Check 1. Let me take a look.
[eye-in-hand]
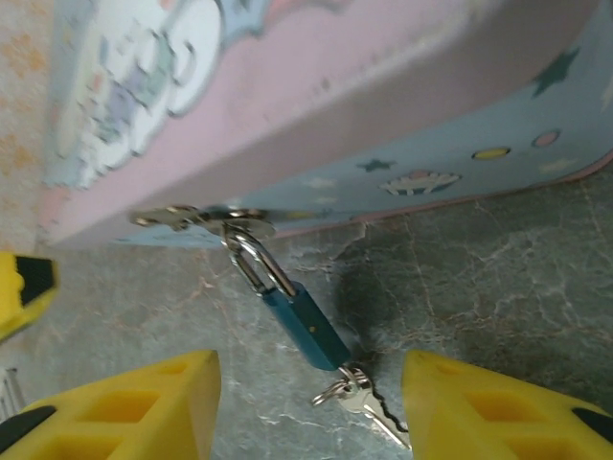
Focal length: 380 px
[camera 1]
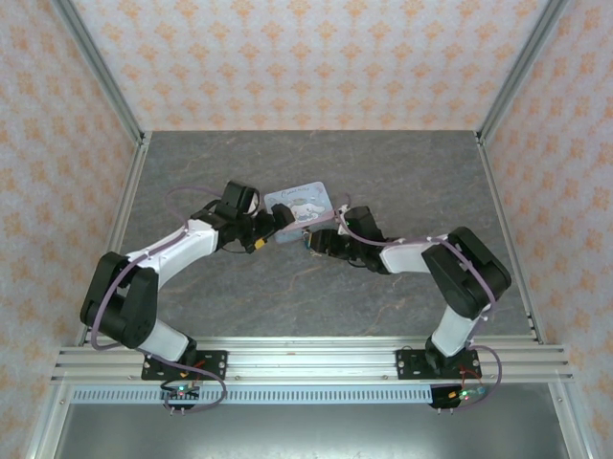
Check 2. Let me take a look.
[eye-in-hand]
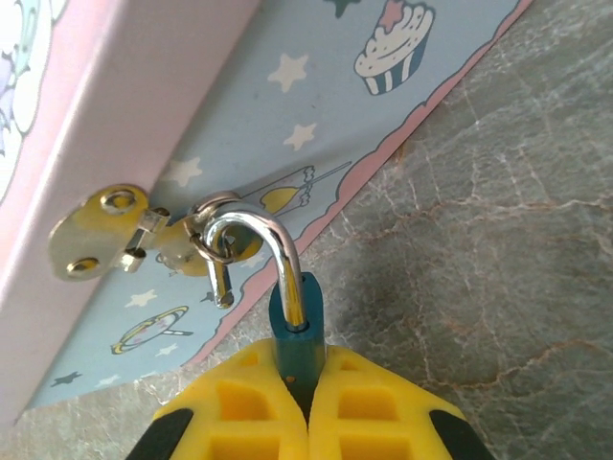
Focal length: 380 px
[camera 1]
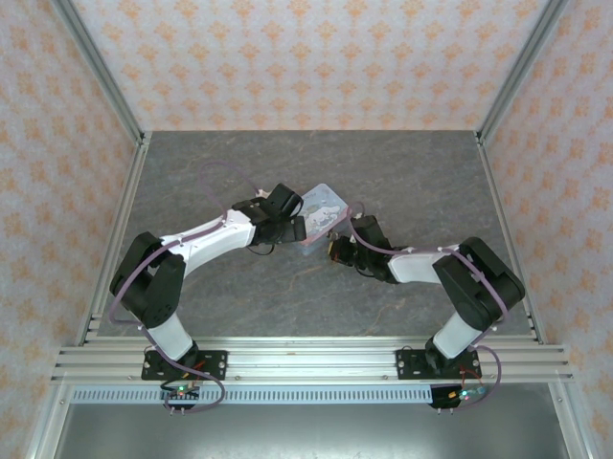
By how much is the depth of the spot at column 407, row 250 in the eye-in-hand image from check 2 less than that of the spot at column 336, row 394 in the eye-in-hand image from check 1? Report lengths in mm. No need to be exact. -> 32 mm
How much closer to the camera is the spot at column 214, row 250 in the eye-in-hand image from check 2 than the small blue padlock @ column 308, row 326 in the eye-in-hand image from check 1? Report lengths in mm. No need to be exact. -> 31 mm
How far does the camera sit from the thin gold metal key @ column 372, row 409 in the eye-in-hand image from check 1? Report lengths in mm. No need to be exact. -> Approx. 118 mm
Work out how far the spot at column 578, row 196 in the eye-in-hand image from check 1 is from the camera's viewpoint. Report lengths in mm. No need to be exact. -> Approx. 85 mm
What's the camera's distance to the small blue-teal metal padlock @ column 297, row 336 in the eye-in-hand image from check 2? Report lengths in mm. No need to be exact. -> Approx. 73 mm
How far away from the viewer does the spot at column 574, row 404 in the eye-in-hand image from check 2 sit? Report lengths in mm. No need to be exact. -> Approx. 73 mm
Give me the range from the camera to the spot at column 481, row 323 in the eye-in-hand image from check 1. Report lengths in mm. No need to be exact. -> Approx. 98 mm
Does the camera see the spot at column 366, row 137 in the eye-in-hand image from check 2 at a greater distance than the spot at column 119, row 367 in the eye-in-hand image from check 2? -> No
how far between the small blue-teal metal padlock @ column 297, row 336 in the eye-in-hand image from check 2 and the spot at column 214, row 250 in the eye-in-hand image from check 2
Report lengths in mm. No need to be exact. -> Approx. 24 mm
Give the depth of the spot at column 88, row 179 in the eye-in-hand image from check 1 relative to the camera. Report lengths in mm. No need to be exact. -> Approx. 96 mm
